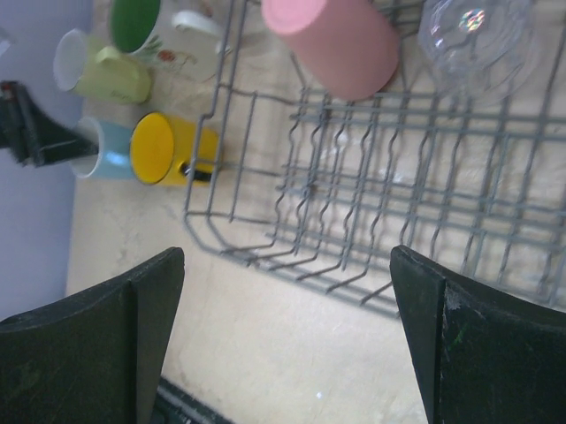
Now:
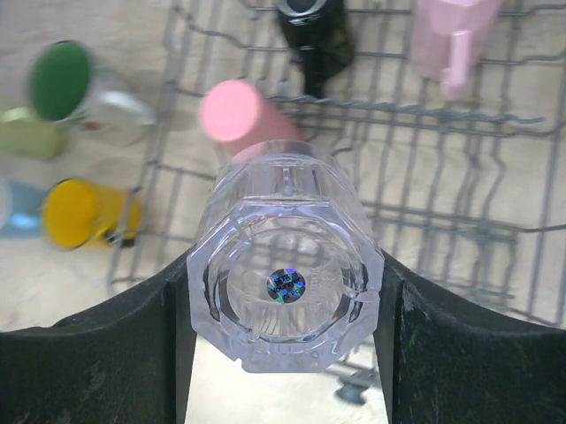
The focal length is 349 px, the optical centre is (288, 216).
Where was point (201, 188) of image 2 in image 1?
[281, 115]
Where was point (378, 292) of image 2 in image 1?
moved
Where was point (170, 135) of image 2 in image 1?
[245, 59]
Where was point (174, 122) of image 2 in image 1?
[252, 46]
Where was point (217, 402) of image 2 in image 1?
[298, 350]
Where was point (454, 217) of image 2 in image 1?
out of view
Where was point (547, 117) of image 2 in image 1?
out of view
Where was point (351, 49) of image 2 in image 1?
out of view
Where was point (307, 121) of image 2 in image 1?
[405, 16]
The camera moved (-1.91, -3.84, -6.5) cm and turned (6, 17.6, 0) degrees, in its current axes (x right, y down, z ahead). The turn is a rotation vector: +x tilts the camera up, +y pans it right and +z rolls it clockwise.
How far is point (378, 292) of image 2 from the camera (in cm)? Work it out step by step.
Match in image 1: it moved, so can't triangulate
Depth by eye ≈ 11.4 cm
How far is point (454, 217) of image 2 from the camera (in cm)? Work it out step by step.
Match in image 1: out of view, so can't triangulate
Depth by eye ≈ 38.7 cm
